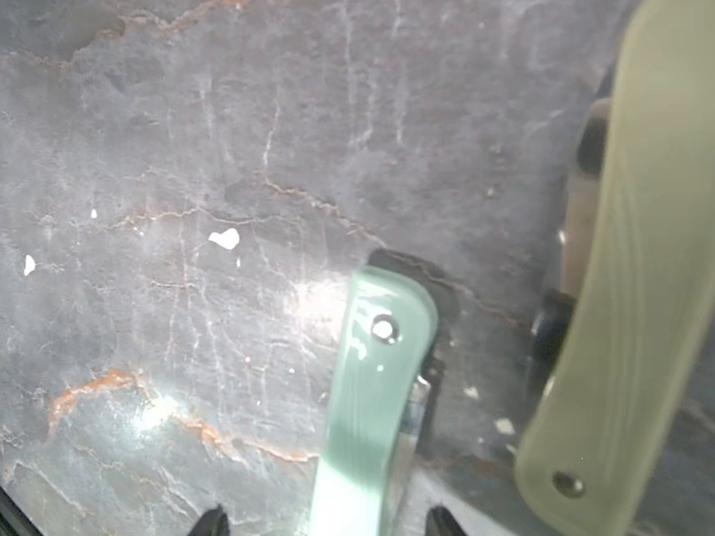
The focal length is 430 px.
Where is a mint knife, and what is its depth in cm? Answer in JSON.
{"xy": [367, 409], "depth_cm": 10.8}
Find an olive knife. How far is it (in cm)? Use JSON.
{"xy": [658, 255], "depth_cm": 7.4}
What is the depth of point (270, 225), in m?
0.123
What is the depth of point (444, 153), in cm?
9.6
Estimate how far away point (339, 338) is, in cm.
11.7
